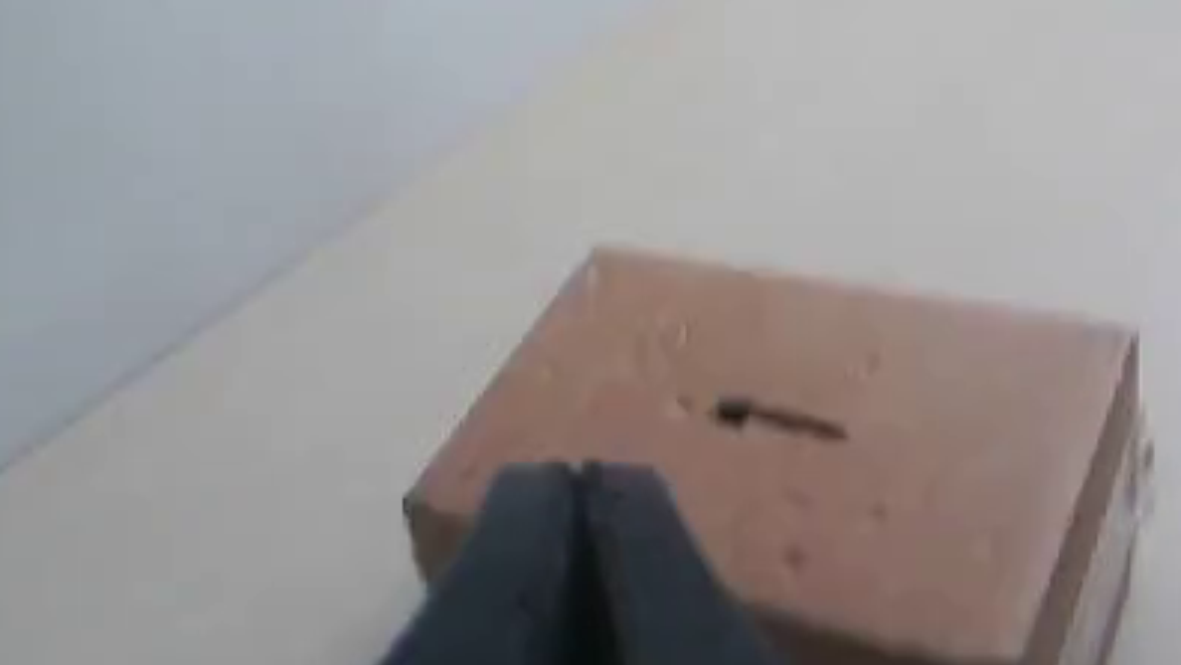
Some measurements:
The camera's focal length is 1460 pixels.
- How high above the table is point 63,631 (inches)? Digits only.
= 0.0
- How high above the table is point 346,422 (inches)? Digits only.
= 0.0
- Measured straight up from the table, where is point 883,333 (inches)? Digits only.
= 4.2
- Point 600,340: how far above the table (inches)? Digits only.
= 4.2
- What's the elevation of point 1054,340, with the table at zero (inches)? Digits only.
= 4.2
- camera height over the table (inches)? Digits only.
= 16.8
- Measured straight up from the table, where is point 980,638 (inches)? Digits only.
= 4.2
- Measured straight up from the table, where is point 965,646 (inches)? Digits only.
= 4.2
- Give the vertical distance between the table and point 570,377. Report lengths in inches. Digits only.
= 4.2
